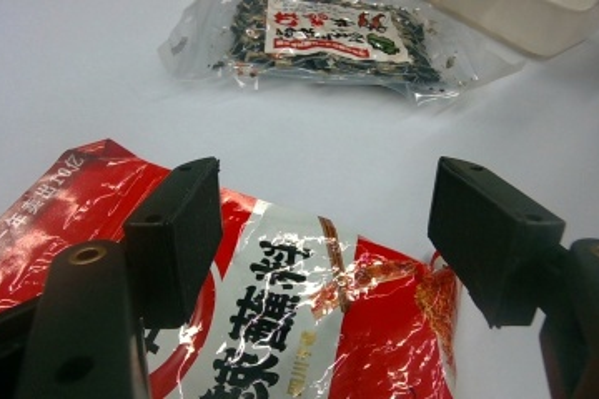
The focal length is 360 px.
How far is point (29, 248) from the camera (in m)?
0.155
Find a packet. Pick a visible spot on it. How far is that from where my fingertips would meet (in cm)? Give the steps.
Where the fingertips would meet: pixel (320, 184), depth ≈ 10.8 cm
Packet: pixel (391, 45), depth ≈ 30.6 cm
Forward = object depth − fingertip depth = 30.6 − 10.8 = 19.8 cm
Right of the fingertips ≈ 7.0 cm
Down from the fingertips ≈ -12.7 cm
Straight-line distance = √(forward² + right² + down²) = √(19.8² + 7.0² + (-12.7)²) = 24.5 cm
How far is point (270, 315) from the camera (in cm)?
15.7
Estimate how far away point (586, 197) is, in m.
0.246
